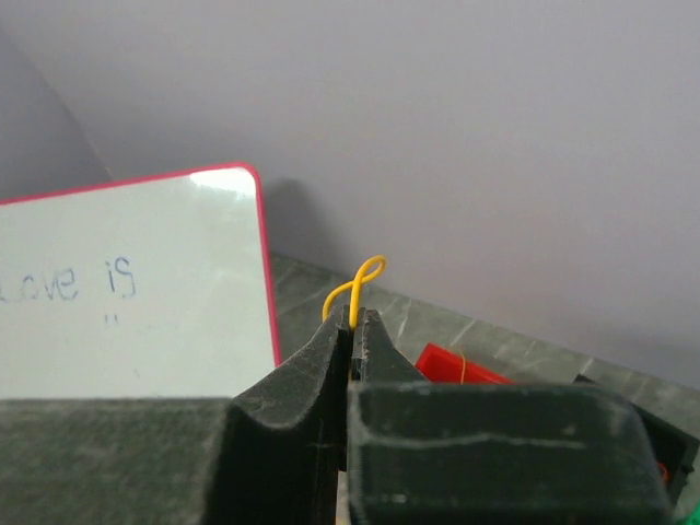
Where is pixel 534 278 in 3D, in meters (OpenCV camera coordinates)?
(0.207, 0.018, 0.521)

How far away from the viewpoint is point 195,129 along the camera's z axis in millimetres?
620

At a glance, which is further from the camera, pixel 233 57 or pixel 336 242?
pixel 336 242

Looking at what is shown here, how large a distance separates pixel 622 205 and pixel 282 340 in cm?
44.7

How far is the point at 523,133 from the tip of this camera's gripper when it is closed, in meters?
0.311

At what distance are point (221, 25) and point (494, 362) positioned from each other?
485 millimetres

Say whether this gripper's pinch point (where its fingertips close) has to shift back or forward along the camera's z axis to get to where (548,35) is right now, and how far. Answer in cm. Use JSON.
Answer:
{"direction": "forward", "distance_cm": 17.5}

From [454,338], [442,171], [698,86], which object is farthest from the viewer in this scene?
[454,338]

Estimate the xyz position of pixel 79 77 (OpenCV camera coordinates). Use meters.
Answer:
(-0.368, -0.253, 0.661)

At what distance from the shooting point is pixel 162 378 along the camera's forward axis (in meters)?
0.572

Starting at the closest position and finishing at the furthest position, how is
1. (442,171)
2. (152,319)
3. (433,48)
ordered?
(433,48)
(442,171)
(152,319)

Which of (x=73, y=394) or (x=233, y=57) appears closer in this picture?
(x=233, y=57)

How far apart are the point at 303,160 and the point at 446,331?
0.287m

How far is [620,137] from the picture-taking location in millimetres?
354

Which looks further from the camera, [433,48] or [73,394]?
[73,394]

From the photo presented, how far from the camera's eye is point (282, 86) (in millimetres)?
487

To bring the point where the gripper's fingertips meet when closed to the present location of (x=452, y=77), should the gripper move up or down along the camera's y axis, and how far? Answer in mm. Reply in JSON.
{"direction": "up", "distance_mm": 171}

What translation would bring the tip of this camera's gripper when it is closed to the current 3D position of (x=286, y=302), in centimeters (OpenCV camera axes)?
(-9.4, 4.0, 54.6)

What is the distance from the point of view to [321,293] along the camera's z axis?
2.279 feet

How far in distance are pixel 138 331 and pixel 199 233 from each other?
143 millimetres

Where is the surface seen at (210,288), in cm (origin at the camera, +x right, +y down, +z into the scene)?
(-15.9, 2.9, 55.3)

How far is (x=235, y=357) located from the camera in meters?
0.548

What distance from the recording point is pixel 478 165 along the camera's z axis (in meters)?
0.443

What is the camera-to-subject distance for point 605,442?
31 mm

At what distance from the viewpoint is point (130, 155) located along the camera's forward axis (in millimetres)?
760

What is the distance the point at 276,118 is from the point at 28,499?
0.532 m

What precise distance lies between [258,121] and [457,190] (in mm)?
242
